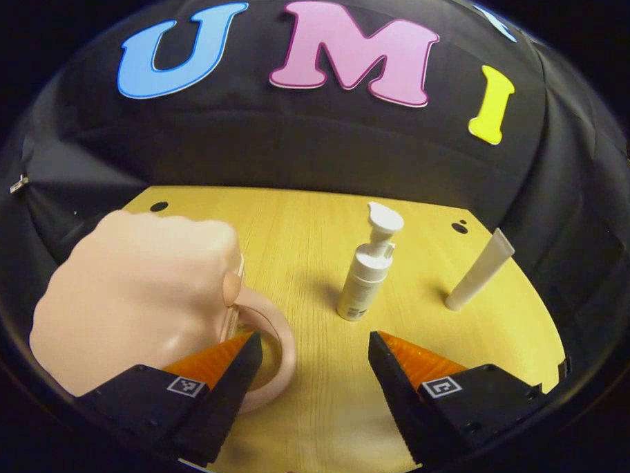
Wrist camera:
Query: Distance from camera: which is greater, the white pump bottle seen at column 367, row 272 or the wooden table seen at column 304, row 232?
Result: the wooden table
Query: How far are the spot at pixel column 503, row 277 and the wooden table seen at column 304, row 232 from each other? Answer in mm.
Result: 499 millimeters
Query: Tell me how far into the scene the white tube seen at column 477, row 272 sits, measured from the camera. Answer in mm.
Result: 264 millimeters
